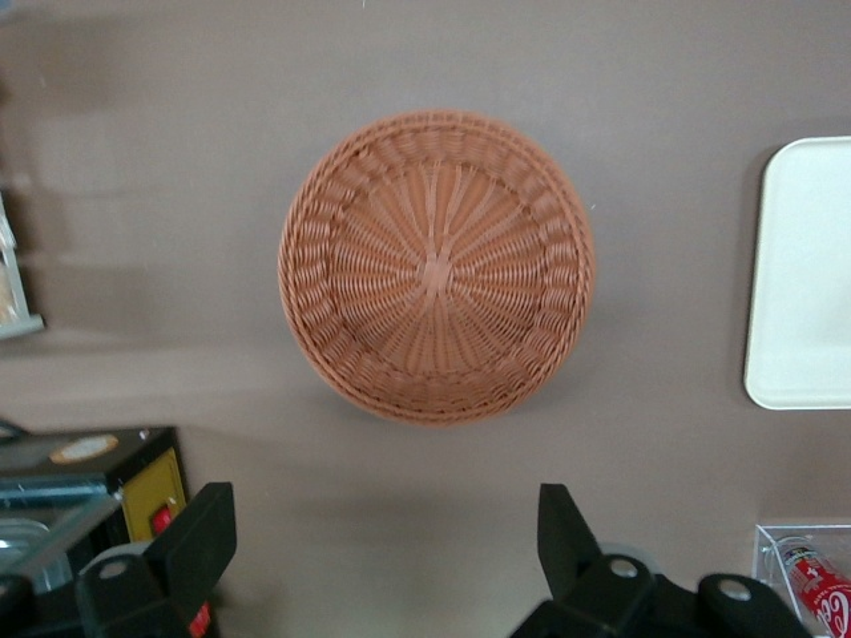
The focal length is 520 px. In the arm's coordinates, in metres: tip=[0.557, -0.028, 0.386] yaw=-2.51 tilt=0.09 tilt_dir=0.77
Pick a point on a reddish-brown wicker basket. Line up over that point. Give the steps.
Reddish-brown wicker basket: at (435, 258)
Spot straight below the gripper: (446, 312)
Offset right in the picture: about -0.011 m
Offset up in the picture: about 0.055 m
Picture right, in the arm's axes = (cos(yaw), sin(yaw)) = (cos(-2.51), sin(-2.51)) = (-0.807, -0.590)
Picture up, in the arm's axes = (-sin(yaw), cos(yaw)) = (0.590, -0.807)
Move = offset right * picture right + offset up * picture up = -0.011 * (-0.807, -0.590) + 0.055 * (0.590, -0.807) = (0.041, -0.038) m
Target = tip + move = (0.557, -0.028) + (0.041, -0.038) = (0.598, -0.066) m
Distance to move = sqrt(0.041^2 + (-0.038)^2) = 0.056 m
Lined up before moving (within 0.02 m)? 0.056 >= 0.02, so no
